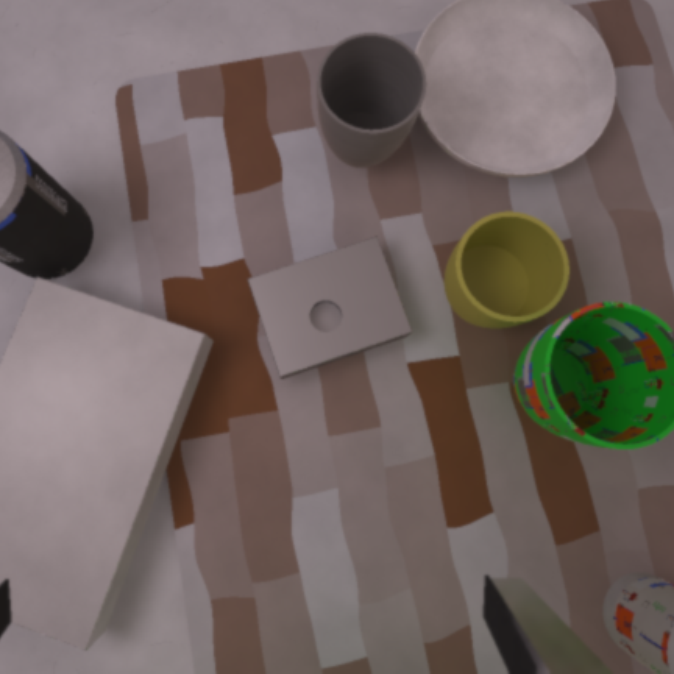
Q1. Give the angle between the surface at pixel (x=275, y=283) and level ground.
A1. 0 deg

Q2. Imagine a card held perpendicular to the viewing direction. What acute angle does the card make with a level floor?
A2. 8 deg

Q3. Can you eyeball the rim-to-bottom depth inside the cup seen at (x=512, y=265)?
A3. 6 centimeters

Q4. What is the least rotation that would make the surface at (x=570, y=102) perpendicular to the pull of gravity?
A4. 0 deg

